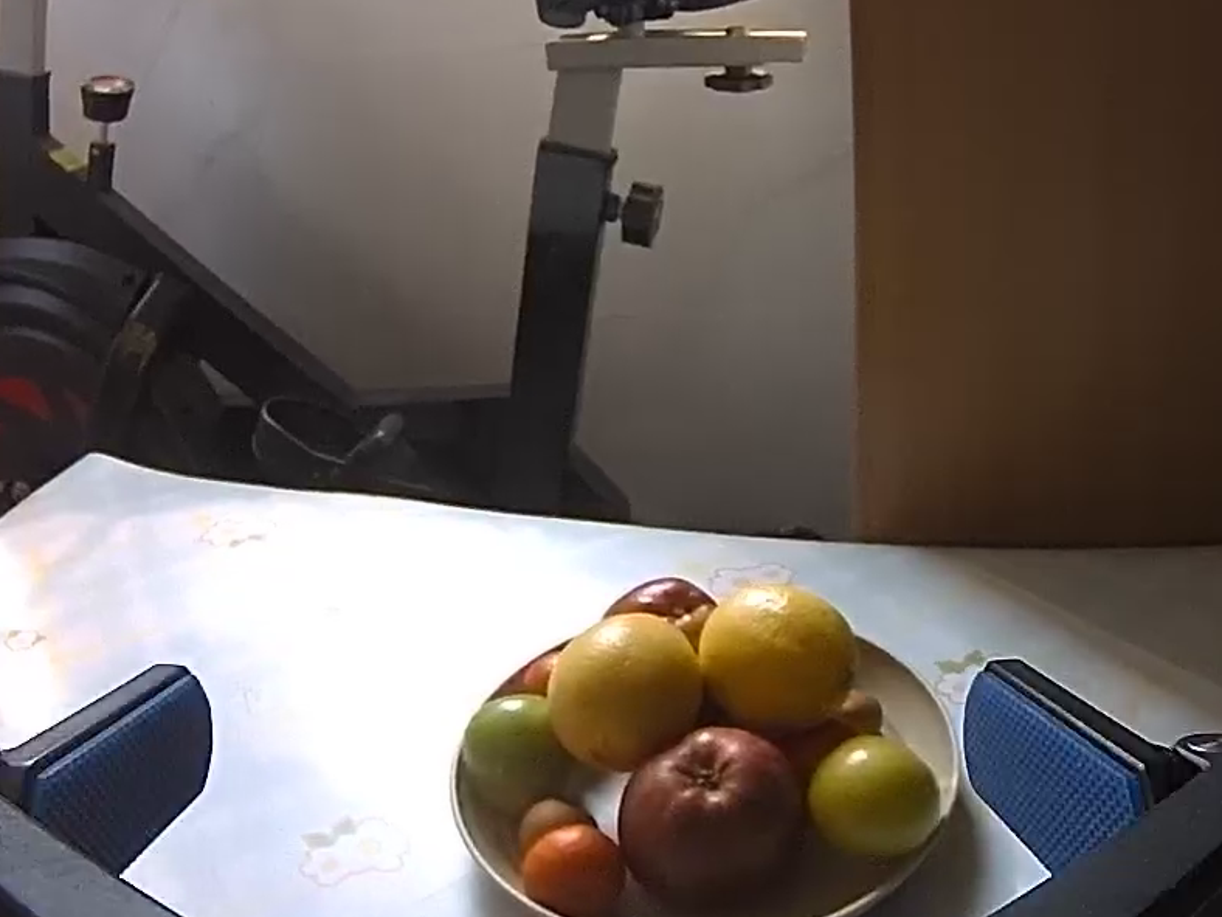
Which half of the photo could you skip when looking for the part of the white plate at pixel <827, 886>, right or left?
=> left
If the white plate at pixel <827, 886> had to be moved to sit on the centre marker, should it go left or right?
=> left
